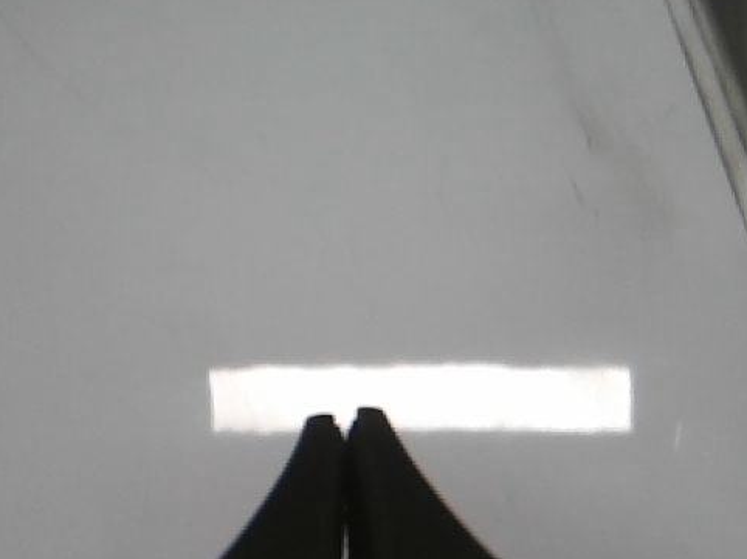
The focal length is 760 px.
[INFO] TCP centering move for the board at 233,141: Left by 1.7 inches, up by 0.3 inches.
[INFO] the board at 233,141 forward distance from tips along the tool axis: 8.2 inches.
